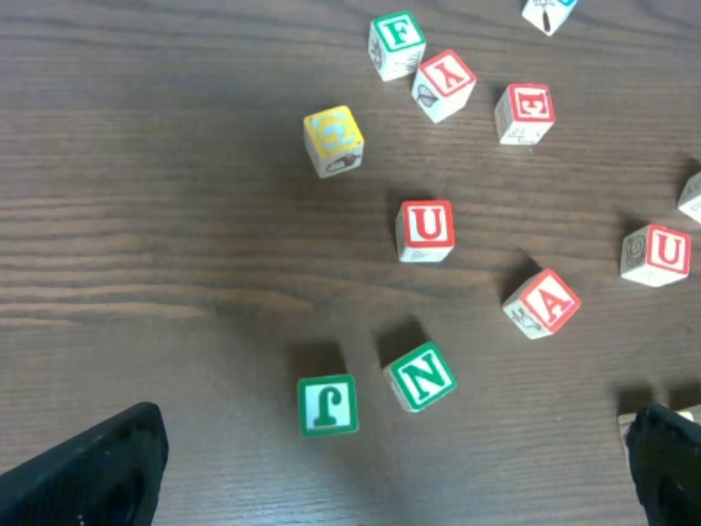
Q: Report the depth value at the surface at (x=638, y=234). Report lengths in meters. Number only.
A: 0.303
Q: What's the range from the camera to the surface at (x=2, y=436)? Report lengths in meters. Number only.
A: 0.270
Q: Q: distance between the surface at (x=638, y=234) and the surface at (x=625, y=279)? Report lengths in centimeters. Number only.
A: 3.3
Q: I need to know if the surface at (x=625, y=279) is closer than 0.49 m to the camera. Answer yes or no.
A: Yes.
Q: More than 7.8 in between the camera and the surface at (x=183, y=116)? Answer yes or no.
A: Yes.
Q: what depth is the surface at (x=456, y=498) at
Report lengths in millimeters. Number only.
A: 271
